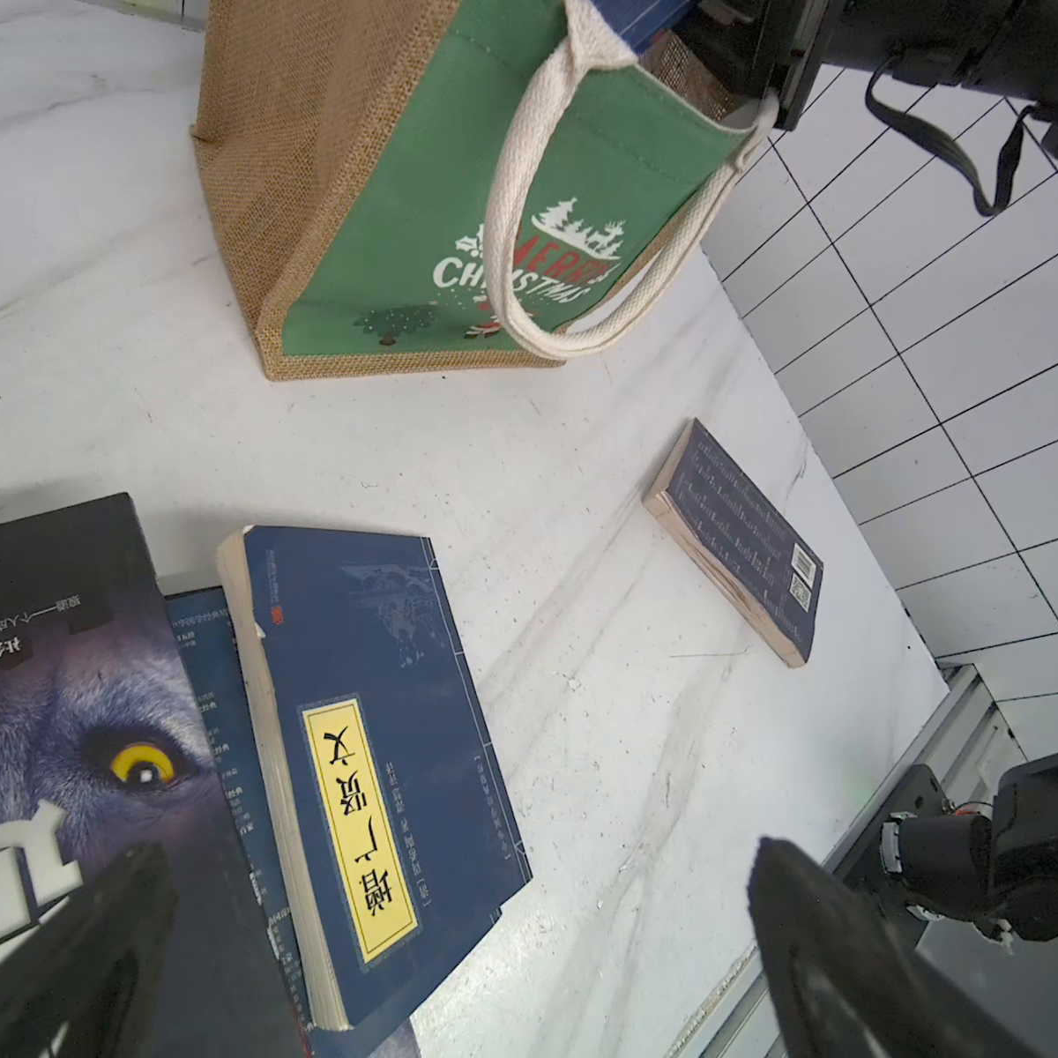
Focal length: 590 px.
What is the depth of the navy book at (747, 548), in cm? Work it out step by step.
Actual size ≈ 18.5 cm
Edge pixels: (667, 458), (814, 624)
Size in pixels = √((814 − 667)² + (624 − 458)²) = 222 px
Distance from the camera = focal length × actual size ÷ size in pixels = 590 × 18.5 ÷ 222 = 49.2 cm
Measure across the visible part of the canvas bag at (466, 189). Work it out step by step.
Actual size ≈ 30.4 cm
Edge pixels: (204, 189), (729, 189)
Size in pixels = 729 − 204 = 525 px
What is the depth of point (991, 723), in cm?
62.4
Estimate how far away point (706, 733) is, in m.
0.424
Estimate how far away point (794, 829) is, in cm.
43.3
